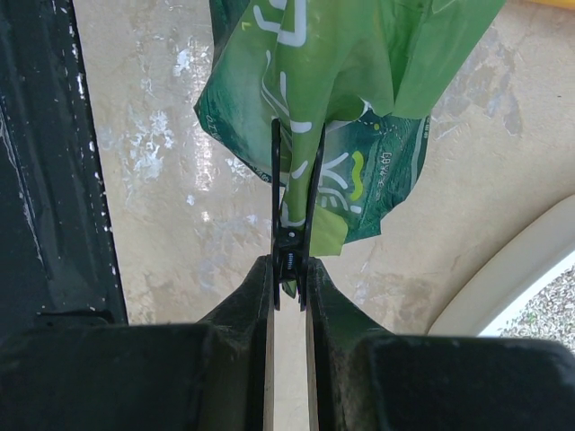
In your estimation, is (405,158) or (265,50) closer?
(265,50)

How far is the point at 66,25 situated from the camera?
243mm

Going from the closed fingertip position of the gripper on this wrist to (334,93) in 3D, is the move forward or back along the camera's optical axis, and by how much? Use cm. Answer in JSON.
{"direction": "back", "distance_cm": 3.6}

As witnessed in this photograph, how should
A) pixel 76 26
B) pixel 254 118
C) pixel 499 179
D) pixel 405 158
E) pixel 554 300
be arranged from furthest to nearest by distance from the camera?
pixel 554 300 → pixel 499 179 → pixel 76 26 → pixel 405 158 → pixel 254 118

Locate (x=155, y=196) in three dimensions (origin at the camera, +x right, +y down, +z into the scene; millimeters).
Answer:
(-117, -21, 296)

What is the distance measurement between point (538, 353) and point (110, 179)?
315 mm

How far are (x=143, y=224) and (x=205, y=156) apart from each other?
8.4cm

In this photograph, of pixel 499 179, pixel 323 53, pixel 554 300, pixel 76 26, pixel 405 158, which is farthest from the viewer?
pixel 554 300

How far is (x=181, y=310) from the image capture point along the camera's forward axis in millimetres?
343

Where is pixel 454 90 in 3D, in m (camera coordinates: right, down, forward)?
(0.121, -0.099, 0.266)

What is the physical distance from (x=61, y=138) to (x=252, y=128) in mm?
209

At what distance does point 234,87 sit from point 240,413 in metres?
0.114

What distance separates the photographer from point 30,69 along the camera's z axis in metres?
0.251

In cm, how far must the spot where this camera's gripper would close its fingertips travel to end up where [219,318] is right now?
6.9

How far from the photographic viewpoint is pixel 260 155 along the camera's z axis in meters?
0.154

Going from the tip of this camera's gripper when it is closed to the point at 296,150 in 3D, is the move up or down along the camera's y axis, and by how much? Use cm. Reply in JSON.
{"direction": "up", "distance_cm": 4.0}

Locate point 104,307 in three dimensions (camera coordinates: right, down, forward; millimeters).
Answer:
(-182, 83, 336)

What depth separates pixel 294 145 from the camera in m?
0.110

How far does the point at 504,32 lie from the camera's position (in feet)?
0.824

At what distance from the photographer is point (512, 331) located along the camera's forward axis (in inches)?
13.94

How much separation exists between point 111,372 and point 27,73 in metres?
0.307

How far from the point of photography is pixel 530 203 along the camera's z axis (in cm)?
30.4

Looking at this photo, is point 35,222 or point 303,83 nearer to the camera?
point 303,83

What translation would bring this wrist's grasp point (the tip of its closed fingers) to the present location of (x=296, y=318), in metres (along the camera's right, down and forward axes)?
(0.004, 0.078, 0.198)

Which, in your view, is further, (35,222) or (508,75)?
(35,222)

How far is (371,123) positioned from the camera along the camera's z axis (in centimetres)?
15.1

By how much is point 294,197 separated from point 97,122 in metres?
0.221
